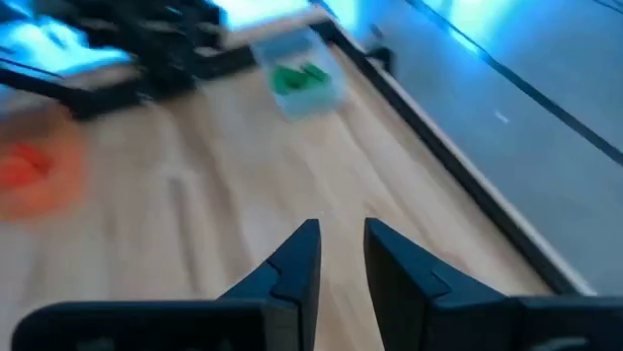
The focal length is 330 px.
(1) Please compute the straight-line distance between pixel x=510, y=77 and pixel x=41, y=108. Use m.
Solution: That's roughly 2.283 meters.
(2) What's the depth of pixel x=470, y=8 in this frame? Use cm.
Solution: About 250.4 centimeters from the camera.
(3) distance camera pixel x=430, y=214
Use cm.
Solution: Somewhere near 46.9 centimeters.
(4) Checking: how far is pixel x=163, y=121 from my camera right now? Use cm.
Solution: The depth is 62.8 centimeters.
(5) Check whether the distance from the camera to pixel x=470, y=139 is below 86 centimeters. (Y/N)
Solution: N
